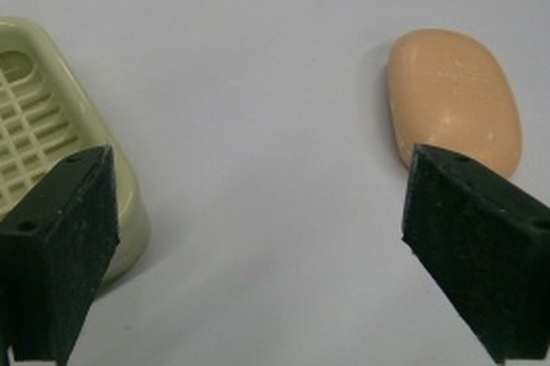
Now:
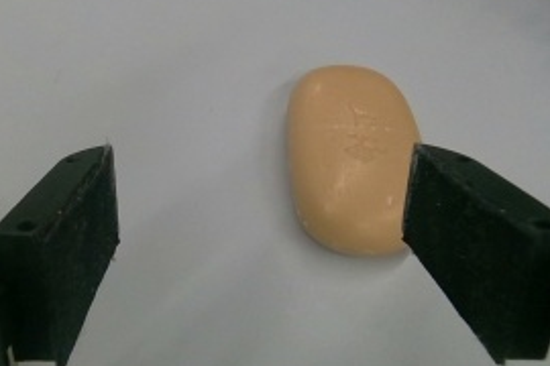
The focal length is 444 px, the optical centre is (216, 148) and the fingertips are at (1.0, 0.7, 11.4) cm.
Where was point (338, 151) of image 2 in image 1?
[442, 92]
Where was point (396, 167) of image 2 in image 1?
[494, 111]
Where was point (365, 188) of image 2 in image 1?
[469, 124]
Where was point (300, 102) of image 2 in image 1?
[402, 55]
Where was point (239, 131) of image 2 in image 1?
[340, 78]
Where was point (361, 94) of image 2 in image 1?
[460, 51]
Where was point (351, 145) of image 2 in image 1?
[454, 89]
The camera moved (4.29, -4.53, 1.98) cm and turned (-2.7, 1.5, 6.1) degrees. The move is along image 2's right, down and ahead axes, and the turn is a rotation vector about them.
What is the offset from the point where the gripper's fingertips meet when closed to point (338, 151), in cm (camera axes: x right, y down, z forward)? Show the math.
Same point in image 1: (442, 92)
Lens distortion: small
Without the rotation = (442, 92) rotated by (2.7, -1.5, -6.1) degrees = (421, 48)
Shift in y = 48 - 151 = -103 px
Pixels from centre = 48 - 148 = -100 px
Depth = (focal length · move down - pixels from centre · move ahead) / shift = (444 · (-4.53) - (-100) · 1.98) / (-103) = (-2011.32 - (-198)) / (-103) = -1813.32 / (-103) = 17.6 cm
Right of the camera = (x - centre x) · depth / focal length = (338 - 216) · 17.6 / 444 = 4.8 cm
Down from the camera = (y - centre y) · depth / focal length = (151 - 148) · 17.6 / 444 = 0.1 cm
Offset = (right, down, depth) - fingertips = (4.8, 0.1, 17.6) - (1.0, 0.7, 11.4) = (3.8, -0.6, 6.2) cm
Would the fingertips close on that exact spot? no
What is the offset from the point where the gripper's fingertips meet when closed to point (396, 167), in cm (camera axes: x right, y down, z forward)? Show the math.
Same point in image 1: (494, 111)
Lens distortion: small
Without the rotation = (494, 111) rotated by (2.7, -1.5, -6.1) degrees = (473, 62)
Shift in y = 62 - 167 = -105 px
Pixels from centre = 62 - 148 = -86 px
Depth = (focal length · move down - pixels from centre · move ahead) / shift = (444 · (-4.53) - (-86) · 1.98) / (-105) = (-2011.32 - (-170.28)) / (-105) = -1841.04 / (-105) = 17.5 cm
Right of the camera = (x - centre x) · depth / focal length = (396 - 216) · 17.5 / 444 = 7.1 cm
Down from the camera = (y - centre y) · depth / focal length = (167 - 148) · 17.5 / 444 = 0.7 cm
Offset = (right, down, depth) - fingertips = (7.1, 0.7, 17.5) - (1.0, 0.7, 11.4) = (6.1, 0.0, 6.1) cm
Would the fingertips close on that exact spot? no
